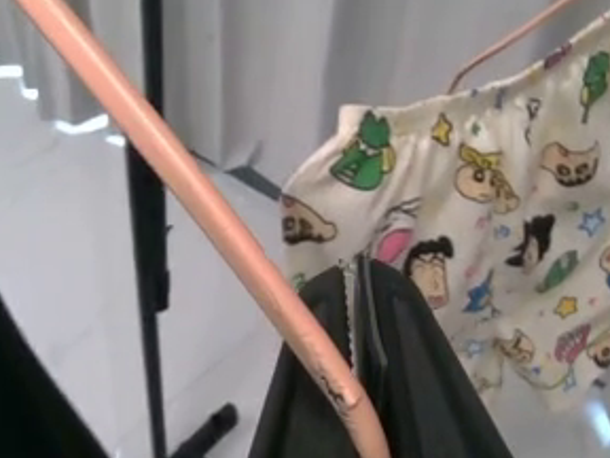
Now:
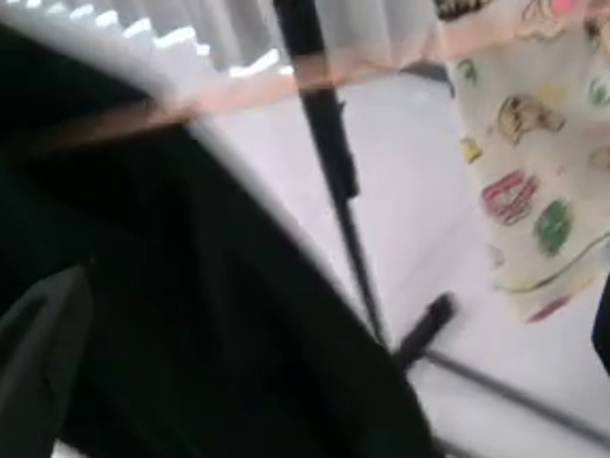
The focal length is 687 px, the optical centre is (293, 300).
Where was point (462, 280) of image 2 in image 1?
[246, 393]
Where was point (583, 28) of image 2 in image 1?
[401, 270]
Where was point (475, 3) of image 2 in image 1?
[317, 236]
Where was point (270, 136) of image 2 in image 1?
[83, 203]
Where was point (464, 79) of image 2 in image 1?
[294, 287]
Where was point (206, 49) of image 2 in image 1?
[33, 95]
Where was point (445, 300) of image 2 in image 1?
[227, 411]
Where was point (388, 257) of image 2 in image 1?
[180, 355]
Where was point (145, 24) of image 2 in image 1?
out of view
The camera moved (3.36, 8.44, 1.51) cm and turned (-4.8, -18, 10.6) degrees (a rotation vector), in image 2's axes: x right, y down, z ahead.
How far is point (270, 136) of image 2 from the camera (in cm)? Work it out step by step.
Same point in image 1: (83, 203)
Lens distortion: small
Corrected for the turn = (83, 203) rotated by (4.8, 18, -10.6) degrees = (284, 169)
Shift in y = 169 - 136 = 33 px
Pixels from centre = 169 - 300 = -131 px
Depth = (focal length * move down - pixels from centre * move ahead) / shift = (687 * 8.44 - (-131) * 1.51) / 33 = (5798.28 - (-197.81)) / 33 = 5996.09 / 33 = 181.7 cm
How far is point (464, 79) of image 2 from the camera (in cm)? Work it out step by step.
Same point in image 1: (294, 287)
Lens distortion: small
Corrected for the turn = (294, 287) rotated by (4.8, 18, -10.6) degrees = (509, 206)
Shift in y = 206 - 79 = 127 px
Pixels from centre = 206 - 300 = -94 px
Depth = (focal length * move down - pixels from centre * move ahead) / shift = (687 * 8.44 - (-94) * 1.51) / 127 = (5798.28 - (-141.94)) / 127 = 5940.22 / 127 = 46.8 cm
